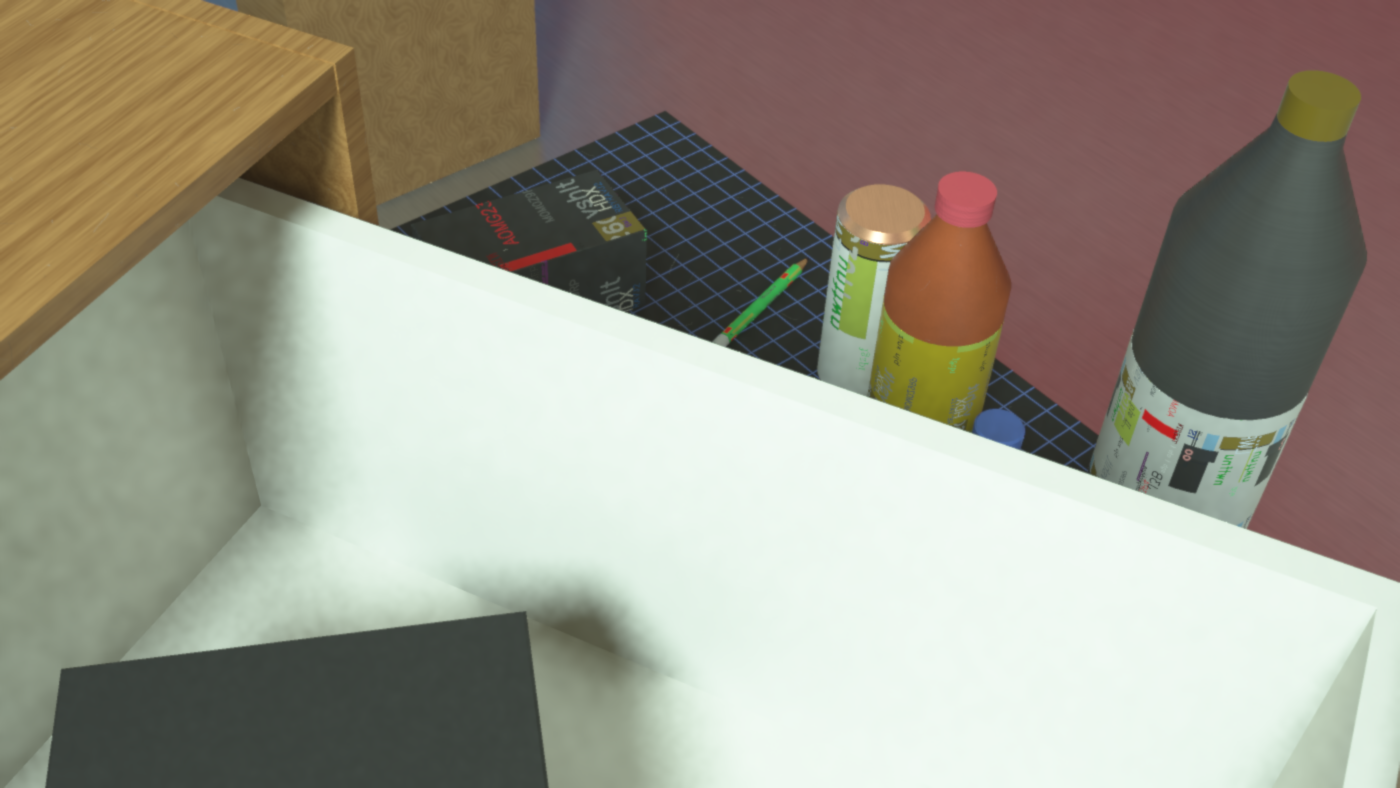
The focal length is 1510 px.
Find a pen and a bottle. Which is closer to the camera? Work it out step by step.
Pen: at (760, 304), depth ~ 98.8 cm
Bottle: at (1240, 312), depth ~ 67.7 cm
Compare the depths: 67.7 < 98.8
Answer: bottle
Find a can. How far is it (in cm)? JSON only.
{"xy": [863, 278], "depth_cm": 86.4}
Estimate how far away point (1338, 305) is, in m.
0.678
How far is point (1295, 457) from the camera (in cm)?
212.6
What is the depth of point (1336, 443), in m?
2.149
